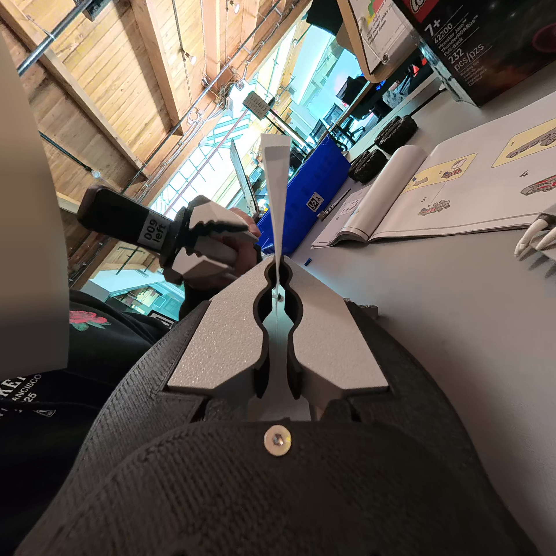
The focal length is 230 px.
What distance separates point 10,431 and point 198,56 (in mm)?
6106

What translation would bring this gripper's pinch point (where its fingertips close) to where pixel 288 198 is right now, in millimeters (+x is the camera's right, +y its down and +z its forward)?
(24, -169, 386)

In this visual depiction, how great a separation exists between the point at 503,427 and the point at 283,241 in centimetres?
48.8

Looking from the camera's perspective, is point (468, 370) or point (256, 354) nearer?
point (256, 354)

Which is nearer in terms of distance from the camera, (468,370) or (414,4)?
(468,370)

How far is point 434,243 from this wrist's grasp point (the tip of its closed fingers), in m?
0.12

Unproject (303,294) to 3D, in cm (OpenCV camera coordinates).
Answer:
(1.1, 0.7, 9.8)

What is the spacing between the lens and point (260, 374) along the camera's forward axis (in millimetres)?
73

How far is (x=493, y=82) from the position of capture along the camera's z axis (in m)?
0.22

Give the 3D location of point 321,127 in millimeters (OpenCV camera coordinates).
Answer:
(704, -2430, 3768)

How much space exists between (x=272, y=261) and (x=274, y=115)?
4855 millimetres

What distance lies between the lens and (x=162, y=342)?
0.08m

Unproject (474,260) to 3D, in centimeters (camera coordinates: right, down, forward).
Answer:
(11.6, -1.1, 13.8)

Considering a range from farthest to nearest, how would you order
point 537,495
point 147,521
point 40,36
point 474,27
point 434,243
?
point 40,36 → point 474,27 → point 434,243 → point 537,495 → point 147,521

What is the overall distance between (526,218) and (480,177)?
0.233 ft

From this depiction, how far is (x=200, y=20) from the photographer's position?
382.9 centimetres

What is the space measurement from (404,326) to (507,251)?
2.62 inches

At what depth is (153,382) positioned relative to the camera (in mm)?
65

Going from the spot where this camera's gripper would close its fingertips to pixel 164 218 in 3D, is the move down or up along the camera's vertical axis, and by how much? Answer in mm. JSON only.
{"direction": "up", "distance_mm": 56}

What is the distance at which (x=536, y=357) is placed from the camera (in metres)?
0.09

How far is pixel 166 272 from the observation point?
0.25 m

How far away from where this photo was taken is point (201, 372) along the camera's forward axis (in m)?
0.07

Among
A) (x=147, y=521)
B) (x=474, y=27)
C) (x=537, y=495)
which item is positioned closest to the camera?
(x=147, y=521)

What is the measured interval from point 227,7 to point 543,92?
626.4cm

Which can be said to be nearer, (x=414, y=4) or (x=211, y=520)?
(x=211, y=520)

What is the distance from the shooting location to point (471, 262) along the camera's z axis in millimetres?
139

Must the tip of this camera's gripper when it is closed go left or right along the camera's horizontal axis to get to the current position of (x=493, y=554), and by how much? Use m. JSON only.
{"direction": "right", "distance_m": 0.034}
